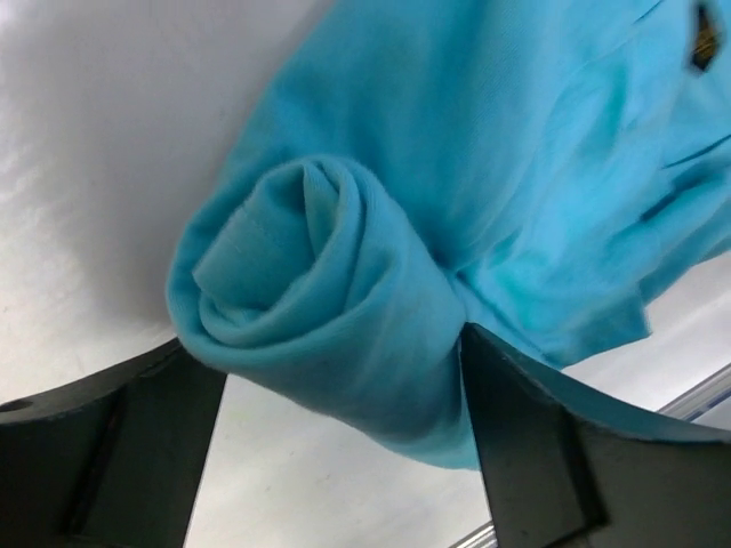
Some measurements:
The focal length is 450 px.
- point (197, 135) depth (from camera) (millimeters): 111
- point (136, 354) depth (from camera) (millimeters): 145
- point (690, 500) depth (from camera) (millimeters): 50
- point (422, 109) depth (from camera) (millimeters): 114
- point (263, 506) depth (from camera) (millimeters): 240
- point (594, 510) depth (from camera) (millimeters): 64
